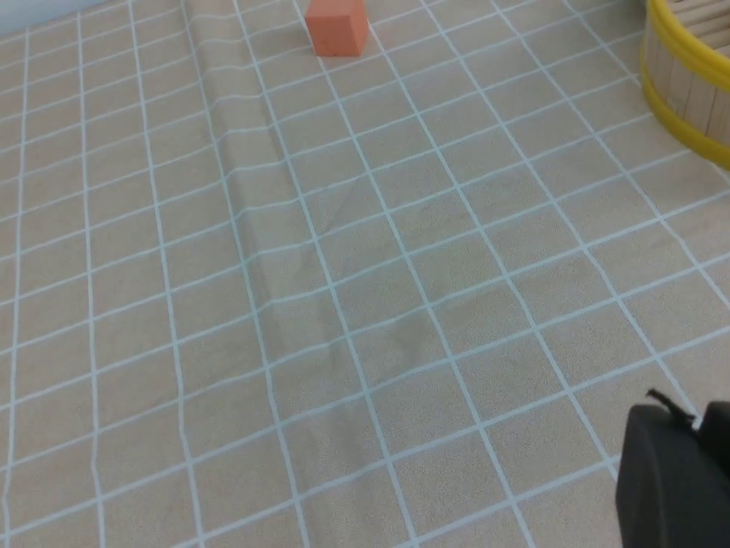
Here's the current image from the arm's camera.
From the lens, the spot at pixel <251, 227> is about 0.450 m away.
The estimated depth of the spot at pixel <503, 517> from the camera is 0.305 m.
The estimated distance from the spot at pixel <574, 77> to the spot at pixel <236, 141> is 0.245 m.
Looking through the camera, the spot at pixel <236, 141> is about 0.506 m away.
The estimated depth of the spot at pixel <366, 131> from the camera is 0.486 m.
